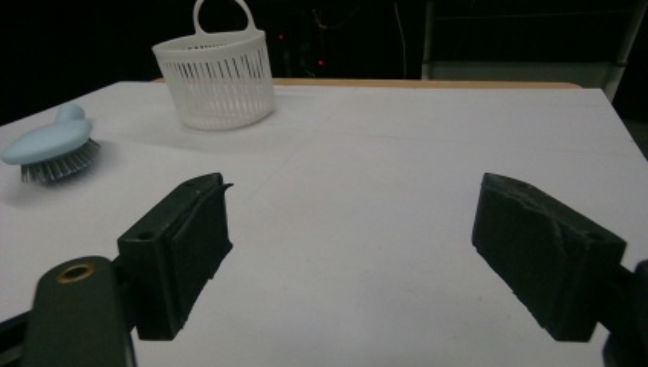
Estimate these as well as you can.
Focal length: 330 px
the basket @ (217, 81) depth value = 14.0 inches
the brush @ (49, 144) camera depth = 11.8 inches
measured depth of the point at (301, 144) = 13.4 inches
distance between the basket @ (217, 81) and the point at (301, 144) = 4.5 inches
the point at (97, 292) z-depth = 2.3 inches
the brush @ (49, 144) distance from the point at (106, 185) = 2.3 inches
